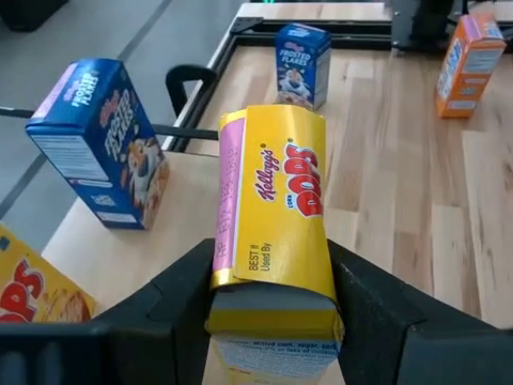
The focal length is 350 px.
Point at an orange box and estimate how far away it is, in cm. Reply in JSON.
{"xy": [478, 43], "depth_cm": 43.6}
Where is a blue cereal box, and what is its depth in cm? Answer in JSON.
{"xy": [89, 128], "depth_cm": 21.4}
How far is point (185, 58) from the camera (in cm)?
236.0
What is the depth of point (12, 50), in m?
2.807
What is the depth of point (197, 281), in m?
0.075
